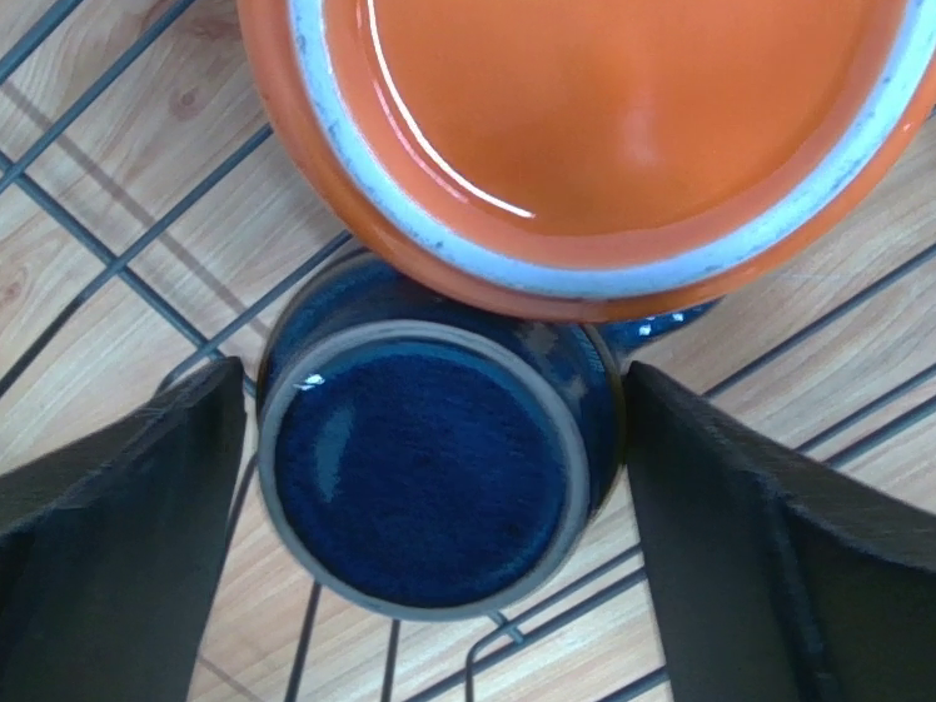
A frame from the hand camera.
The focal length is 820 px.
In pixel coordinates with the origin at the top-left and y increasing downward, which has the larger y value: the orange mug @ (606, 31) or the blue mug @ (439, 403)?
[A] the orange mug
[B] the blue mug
B
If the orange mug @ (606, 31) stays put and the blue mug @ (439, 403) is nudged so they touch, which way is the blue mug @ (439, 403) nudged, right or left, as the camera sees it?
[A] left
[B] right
B
